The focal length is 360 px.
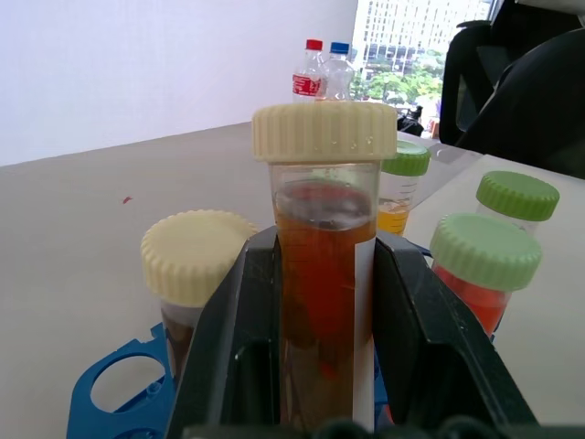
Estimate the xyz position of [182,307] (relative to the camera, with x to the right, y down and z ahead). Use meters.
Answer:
(-0.033, 0.026, 0.109)

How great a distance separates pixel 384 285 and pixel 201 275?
0.048 metres

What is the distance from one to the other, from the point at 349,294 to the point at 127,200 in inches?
14.66

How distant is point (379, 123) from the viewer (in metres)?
0.078

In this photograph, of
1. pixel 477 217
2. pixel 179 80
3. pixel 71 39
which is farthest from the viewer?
pixel 179 80

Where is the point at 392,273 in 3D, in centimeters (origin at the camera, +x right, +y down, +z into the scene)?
(2.2, 1.1, 7.7)

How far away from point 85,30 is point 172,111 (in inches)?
6.90

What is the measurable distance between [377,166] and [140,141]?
60.2cm

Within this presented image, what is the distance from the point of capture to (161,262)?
0.346 feet

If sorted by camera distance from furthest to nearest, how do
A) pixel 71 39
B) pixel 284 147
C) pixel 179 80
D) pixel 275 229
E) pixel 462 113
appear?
pixel 462 113, pixel 179 80, pixel 71 39, pixel 275 229, pixel 284 147

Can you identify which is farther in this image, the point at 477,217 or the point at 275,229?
the point at 477,217

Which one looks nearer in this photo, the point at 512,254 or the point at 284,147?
the point at 284,147

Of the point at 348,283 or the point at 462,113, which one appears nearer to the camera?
the point at 348,283

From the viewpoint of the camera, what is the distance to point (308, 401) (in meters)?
0.095

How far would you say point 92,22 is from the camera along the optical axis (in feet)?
1.606

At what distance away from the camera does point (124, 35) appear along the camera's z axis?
528 mm

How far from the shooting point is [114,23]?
1.679 ft

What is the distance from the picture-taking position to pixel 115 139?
22.52 inches

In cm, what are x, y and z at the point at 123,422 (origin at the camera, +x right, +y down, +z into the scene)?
(-6.0, 7.3, 12.9)

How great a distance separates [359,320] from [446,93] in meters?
0.985

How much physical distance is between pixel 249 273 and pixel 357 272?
0.082ft

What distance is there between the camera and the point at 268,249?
90mm

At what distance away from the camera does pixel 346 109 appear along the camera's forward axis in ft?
0.244
